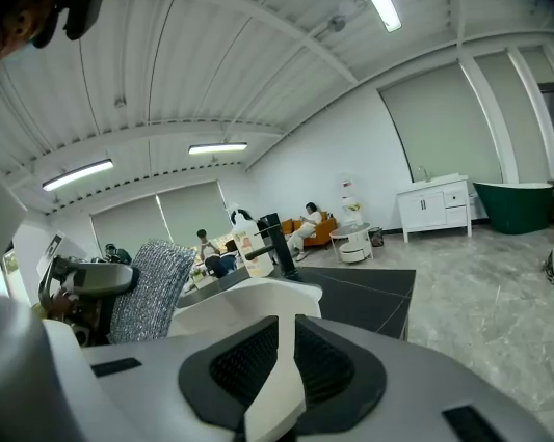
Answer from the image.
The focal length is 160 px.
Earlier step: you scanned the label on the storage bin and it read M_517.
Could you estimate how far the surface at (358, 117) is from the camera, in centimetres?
around 240.0 cm
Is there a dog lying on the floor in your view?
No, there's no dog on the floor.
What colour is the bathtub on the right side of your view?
The bathtub is dark green.
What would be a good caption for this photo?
A tilted wide-angle view from a gripper shows a large white room with a sink, a bathtub and people in the background.
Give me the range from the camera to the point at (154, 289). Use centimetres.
around 10.5 cm
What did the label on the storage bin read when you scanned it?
M_517
